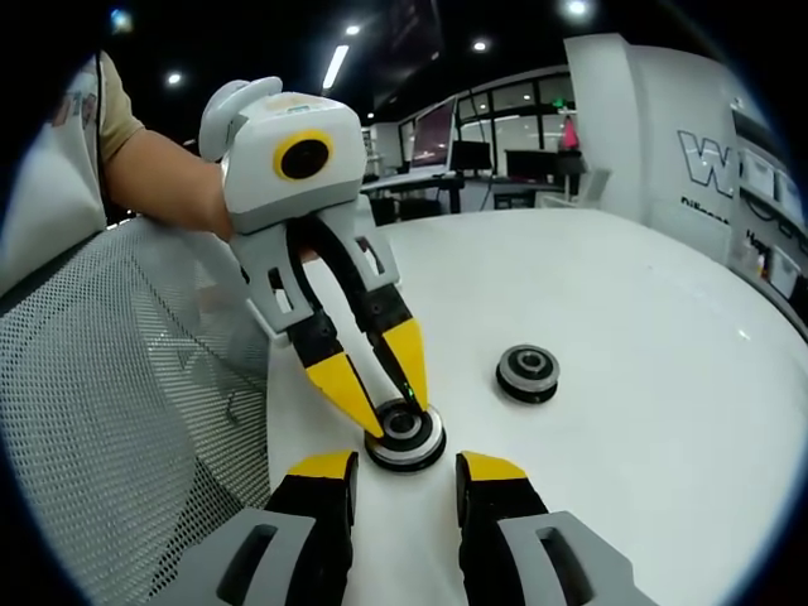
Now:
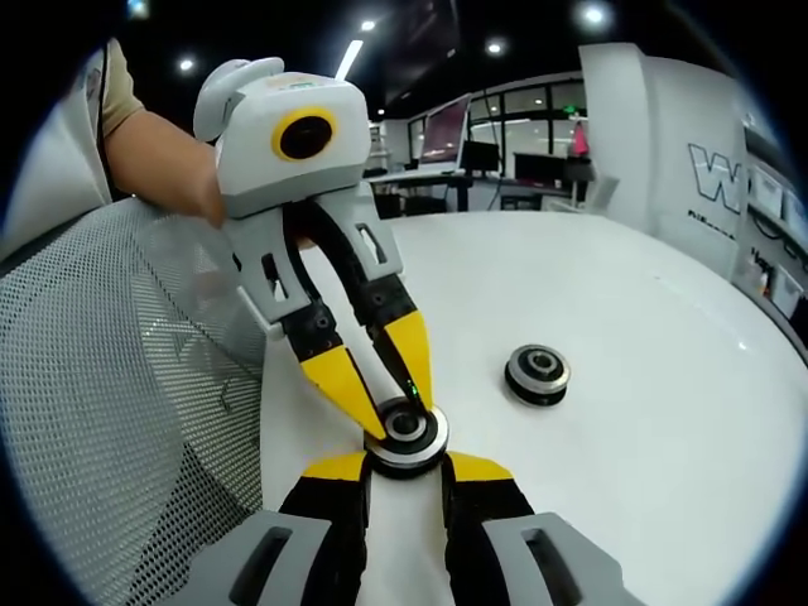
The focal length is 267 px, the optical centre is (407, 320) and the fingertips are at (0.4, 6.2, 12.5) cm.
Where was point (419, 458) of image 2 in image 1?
[414, 454]
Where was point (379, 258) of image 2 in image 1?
[378, 268]
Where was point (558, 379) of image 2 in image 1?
[548, 377]
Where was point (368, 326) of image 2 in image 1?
[368, 332]
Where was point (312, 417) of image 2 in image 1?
[318, 420]
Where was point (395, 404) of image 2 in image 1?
[393, 405]
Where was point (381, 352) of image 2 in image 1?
[381, 357]
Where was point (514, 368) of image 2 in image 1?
[504, 368]
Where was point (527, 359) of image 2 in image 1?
[516, 359]
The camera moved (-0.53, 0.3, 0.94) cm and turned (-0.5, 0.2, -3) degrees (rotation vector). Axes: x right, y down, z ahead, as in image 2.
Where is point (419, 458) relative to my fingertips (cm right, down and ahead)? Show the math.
Match in image 1: (414, 454)
Lens distortion: too large to triangulate
Depth by eye ~ 10.9 cm
Right of the camera ~ 0.5 cm
Down from the camera ~ 6.2 cm
From the fingertips = (right, down, depth) - fingertips = (0.5, 6.2, 10.9) - (0.4, 6.2, 12.5) = (0.1, 0.0, -1.6) cm
Between the fingers? yes
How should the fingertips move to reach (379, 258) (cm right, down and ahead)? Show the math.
Match in image 1: (378, 268)
Lens distortion: small
With the camera's turn undone = (378, 268) rotated by (0.5, -0.2, 3) degrees = (380, 264)
Shift in y = 264 - 258 = 6 px, too small to triangulate
Depth by eye ~ 13.4 cm
Right of the camera = (x - centre x) * depth / focal length = (379 - 407) * 13.4 / 267 = -1.4 cm
Down from the camera = (y - centre y) * depth / focal length = (258 - 320) * 13.4 / 267 = -3.1 cm
From the fingertips = (right, down, depth) - fingertips = (-1.4, -3.1, 13.4) - (0.4, 6.2, 12.5) = (-1.8, -9.3, 0.9) cm
Between the fingers? no
